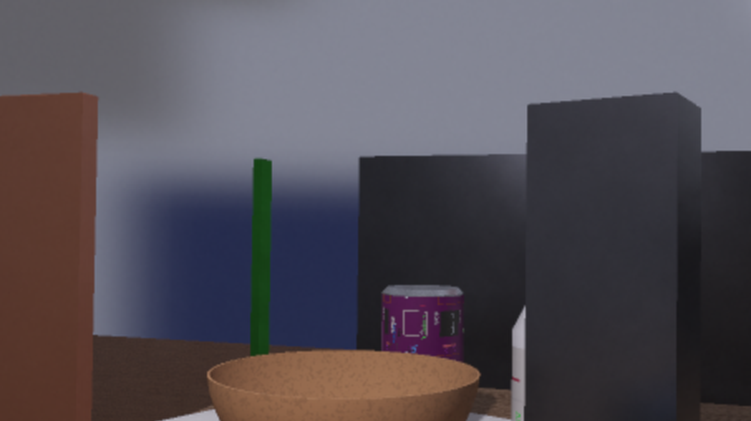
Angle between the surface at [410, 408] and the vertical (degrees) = 10
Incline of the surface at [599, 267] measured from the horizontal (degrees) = 90
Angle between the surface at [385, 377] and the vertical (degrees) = 19
